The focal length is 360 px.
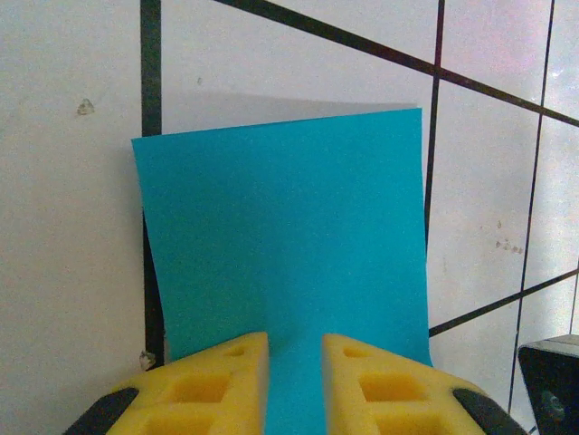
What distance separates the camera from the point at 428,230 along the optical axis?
135 millimetres

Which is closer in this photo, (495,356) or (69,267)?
(69,267)

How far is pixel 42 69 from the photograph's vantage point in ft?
0.20

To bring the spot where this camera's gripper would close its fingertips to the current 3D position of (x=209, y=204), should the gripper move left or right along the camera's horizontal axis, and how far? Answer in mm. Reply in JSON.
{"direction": "left", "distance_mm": 18}

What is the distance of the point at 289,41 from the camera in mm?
89

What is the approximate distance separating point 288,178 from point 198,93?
0.094 feet

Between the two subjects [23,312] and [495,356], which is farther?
[495,356]

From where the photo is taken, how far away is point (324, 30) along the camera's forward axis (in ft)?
0.31

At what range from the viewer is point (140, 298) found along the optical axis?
7.4 cm

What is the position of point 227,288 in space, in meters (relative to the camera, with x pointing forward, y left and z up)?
(0.083, 0.014, -0.016)

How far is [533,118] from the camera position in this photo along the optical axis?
18.3 cm

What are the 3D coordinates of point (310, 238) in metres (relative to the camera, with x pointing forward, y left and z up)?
(0.096, -0.006, -0.005)

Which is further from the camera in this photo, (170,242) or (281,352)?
(281,352)

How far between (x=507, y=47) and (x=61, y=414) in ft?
0.66

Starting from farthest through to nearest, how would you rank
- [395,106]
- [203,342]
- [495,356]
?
1. [495,356]
2. [395,106]
3. [203,342]

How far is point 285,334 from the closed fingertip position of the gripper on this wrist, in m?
0.004

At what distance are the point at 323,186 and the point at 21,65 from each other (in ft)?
0.22

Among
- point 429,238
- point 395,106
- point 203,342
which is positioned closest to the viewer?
point 203,342

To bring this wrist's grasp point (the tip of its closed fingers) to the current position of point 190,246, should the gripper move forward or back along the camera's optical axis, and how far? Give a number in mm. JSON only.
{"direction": "back", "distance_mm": 17}

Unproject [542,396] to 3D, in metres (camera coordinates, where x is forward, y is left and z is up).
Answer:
(0.133, -0.095, -0.066)

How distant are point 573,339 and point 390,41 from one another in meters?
0.13

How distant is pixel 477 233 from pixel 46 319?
160 millimetres

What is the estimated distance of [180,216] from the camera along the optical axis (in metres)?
0.07

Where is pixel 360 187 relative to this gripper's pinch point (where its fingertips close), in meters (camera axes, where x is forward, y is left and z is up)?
(0.011, -0.020, 0.044)

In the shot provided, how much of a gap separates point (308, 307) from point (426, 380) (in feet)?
0.13

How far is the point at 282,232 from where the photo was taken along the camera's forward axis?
0.09 metres

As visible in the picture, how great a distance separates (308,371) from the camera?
10.3 cm
